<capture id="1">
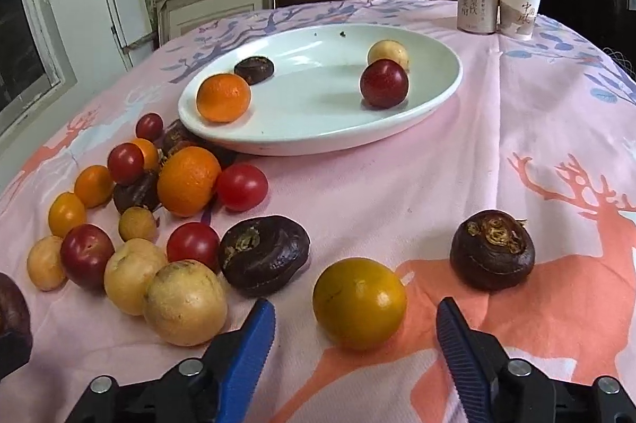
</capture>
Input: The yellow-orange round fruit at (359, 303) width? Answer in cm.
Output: 3.7 centimetres
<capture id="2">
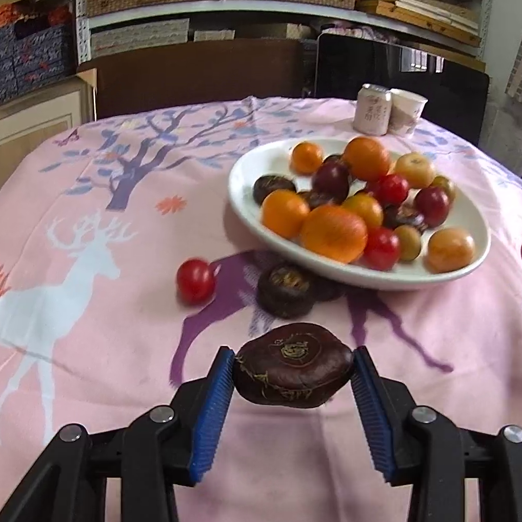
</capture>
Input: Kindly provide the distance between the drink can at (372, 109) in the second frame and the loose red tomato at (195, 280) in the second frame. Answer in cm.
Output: 46.9 centimetres
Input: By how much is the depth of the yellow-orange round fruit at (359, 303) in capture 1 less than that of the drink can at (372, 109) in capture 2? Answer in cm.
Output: 37.7 centimetres
